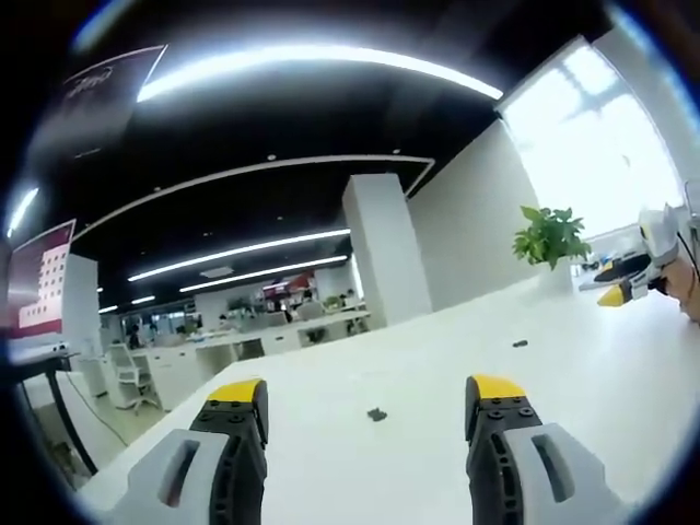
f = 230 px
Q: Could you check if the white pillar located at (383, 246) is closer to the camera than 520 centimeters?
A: Yes
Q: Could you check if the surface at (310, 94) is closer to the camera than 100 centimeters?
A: No
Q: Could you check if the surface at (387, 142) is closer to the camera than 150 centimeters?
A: No
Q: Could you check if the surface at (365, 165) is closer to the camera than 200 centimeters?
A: No
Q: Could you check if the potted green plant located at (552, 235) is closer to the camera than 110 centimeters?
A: Yes
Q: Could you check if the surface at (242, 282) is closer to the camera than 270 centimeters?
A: No
